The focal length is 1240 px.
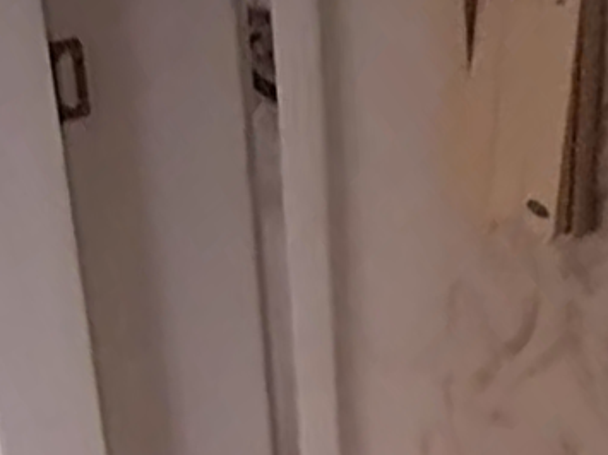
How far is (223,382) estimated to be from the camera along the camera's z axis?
1.727 meters

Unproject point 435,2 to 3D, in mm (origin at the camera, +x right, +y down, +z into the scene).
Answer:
(53, -92, 517)

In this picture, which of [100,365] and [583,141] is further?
[100,365]

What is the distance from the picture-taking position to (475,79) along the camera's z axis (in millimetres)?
464

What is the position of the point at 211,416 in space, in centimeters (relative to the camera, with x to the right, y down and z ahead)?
(-13.1, 26.9, 174.9)

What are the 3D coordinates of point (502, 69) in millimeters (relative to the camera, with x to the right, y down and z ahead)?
(70, -56, 452)

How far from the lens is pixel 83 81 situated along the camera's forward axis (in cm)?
136.3

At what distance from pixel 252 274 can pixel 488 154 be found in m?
1.190

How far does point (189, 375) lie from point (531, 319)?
1262 mm

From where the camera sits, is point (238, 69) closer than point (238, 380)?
Yes

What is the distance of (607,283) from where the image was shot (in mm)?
444

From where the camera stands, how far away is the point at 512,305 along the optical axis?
500 mm

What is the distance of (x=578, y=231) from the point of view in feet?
1.454

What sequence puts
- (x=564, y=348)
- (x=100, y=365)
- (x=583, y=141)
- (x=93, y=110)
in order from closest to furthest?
(x=583, y=141) → (x=564, y=348) → (x=93, y=110) → (x=100, y=365)

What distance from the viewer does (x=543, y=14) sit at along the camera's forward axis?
42.6 centimetres

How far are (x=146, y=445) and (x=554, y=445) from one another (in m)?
1.308

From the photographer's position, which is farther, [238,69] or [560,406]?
[238,69]

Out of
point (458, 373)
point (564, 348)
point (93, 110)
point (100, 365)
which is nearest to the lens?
point (564, 348)

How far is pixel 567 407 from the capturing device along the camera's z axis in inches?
19.25

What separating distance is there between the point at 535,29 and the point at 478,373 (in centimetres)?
16.6

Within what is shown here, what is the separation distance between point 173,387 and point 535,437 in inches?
49.27

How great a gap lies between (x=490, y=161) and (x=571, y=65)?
0.193 feet

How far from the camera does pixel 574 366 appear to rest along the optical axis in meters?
0.476
